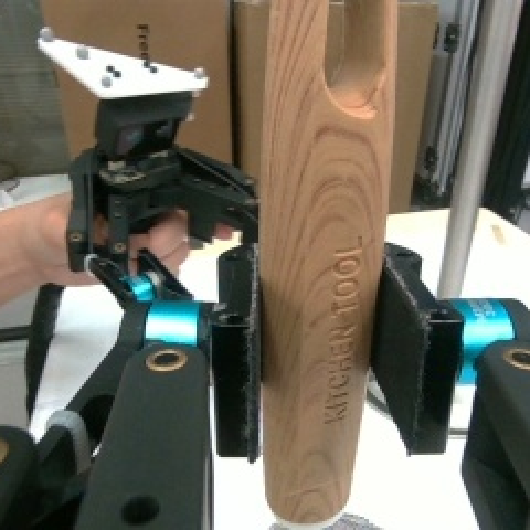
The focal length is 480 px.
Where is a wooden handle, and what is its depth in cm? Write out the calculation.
Position in the image: (325, 277)
Edge pixels: (261, 258), (380, 264)
Apparent size = √((380 − 261)² + (264 − 258)²) = 119 px
Real size ≈ 2.2 cm
Depth = focal length × real size / apparent size = 480 × 2.2 / 119 = 8.9 cm
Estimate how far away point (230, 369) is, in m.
0.079
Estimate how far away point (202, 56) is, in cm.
171.9
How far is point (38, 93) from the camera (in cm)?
242.0
